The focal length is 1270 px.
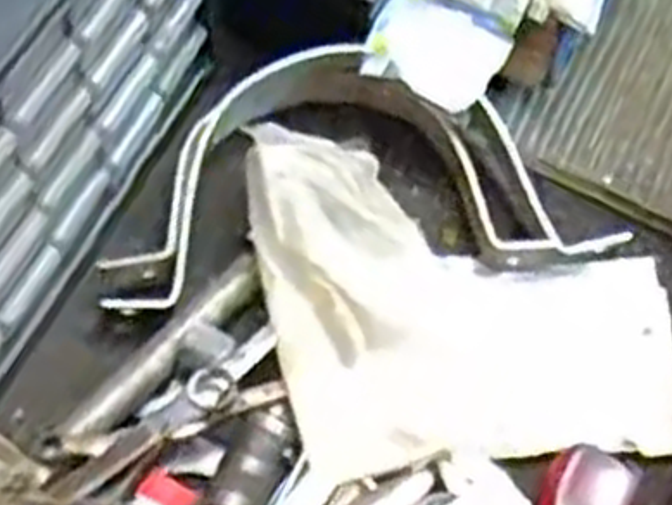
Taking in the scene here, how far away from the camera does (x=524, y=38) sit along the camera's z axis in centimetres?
78.1

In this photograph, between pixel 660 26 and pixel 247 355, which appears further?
pixel 660 26

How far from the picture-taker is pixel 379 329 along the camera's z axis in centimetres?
68.6

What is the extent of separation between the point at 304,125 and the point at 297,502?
240 mm

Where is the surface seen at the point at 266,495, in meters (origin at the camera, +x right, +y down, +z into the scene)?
(-0.035, 0.123, 0.643)

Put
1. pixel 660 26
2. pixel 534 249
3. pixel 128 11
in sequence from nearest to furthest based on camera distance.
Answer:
1. pixel 128 11
2. pixel 534 249
3. pixel 660 26

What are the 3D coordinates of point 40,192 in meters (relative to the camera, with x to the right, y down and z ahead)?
(-0.152, -0.031, 0.655)

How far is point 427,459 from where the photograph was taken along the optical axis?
0.656 metres

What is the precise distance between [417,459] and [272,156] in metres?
0.183

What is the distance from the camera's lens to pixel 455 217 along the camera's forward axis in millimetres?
764

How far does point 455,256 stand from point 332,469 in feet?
0.517

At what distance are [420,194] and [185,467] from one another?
0.712ft

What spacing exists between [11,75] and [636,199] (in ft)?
1.266

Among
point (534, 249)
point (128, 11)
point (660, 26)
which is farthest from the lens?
point (660, 26)

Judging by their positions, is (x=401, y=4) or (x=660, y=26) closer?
(x=401, y=4)

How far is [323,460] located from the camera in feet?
2.153

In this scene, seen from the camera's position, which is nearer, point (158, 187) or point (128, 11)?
point (128, 11)

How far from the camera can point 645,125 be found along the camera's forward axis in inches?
31.28

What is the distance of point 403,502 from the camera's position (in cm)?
64.9

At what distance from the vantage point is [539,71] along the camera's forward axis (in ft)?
2.609

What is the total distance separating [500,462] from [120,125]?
0.909 ft

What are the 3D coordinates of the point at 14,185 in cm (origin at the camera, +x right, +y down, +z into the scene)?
(-15.9, -3.3, 62.9)

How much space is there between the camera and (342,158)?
72.9 cm
